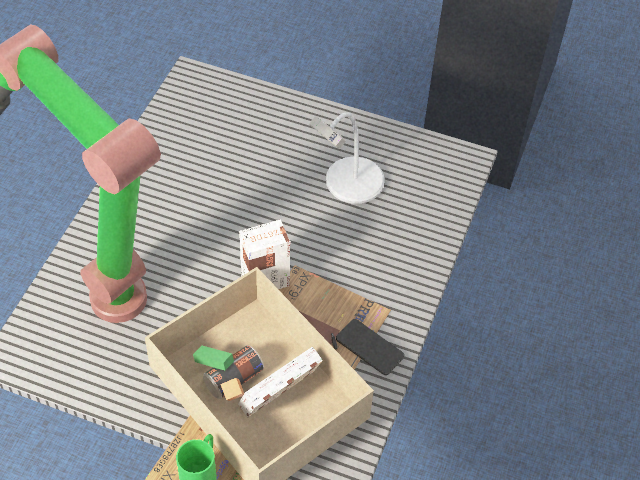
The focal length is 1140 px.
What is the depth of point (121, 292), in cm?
252.5
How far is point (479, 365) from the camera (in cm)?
351.4
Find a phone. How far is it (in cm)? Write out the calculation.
Pixel: (370, 346)
Edge pixels: (344, 328), (396, 365)
Apparent span = sqrt((396 - 344)^2 + (365 - 328)^2) = 64 px
True span ≈ 14.8 cm
Distance = focal length * true span / apparent span = 1140 * 14.8 / 64 = 263.6 cm
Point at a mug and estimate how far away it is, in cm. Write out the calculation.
Pixel: (196, 460)
Edge pixels: (176, 459), (213, 456)
Apparent span = sqrt((213 - 176)^2 + (459 - 456)^2) = 37 px
True span ≈ 7.6 cm
Distance = focal length * true span / apparent span = 1140 * 7.6 / 37 = 234.2 cm
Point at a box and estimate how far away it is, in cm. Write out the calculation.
Pixel: (267, 252)
Edge pixels: (241, 256), (289, 254)
Apparent span = sqrt((289 - 241)^2 + (256 - 254)^2) = 48 px
True span ≈ 10.7 cm
Distance = focal length * true span / apparent span = 1140 * 10.7 / 48 = 254.1 cm
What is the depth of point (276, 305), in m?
2.559
